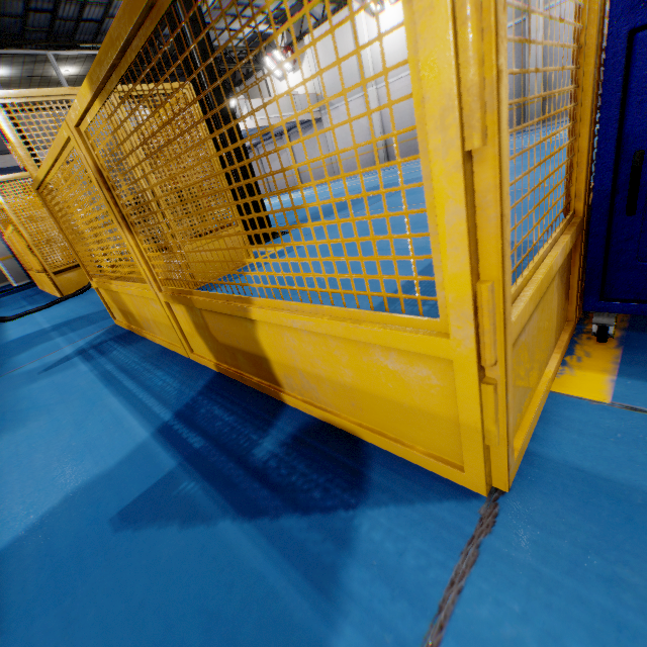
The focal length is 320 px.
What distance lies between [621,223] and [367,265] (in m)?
2.12

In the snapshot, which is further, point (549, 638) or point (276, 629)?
point (276, 629)

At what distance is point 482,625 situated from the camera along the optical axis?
69cm

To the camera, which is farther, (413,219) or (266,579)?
(413,219)

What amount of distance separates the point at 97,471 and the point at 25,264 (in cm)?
1054

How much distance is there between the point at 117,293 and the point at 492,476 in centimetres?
319

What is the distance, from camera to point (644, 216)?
3.58 feet

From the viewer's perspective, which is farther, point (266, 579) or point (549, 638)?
point (266, 579)

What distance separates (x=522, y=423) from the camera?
1.04 metres

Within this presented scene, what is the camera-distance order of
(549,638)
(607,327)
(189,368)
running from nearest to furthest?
(549,638) < (607,327) < (189,368)

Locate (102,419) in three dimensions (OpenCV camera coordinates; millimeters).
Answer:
(-1280, 554, 1875)

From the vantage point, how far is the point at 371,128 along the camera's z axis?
0.66m

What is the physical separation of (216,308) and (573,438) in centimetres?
146

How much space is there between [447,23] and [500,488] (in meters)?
1.07

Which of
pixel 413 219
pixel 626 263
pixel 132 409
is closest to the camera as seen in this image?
pixel 626 263

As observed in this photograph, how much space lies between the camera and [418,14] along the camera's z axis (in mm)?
493

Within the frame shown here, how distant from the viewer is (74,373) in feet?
8.66

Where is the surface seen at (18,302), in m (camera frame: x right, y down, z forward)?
(-7.29, -0.50, 7.73)

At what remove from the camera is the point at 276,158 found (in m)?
25.9

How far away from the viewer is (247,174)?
5.72 metres

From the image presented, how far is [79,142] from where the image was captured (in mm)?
1687

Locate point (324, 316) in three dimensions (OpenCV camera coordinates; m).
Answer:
(0.00, -0.02, 1.04)

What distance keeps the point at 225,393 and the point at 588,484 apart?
1.54 meters
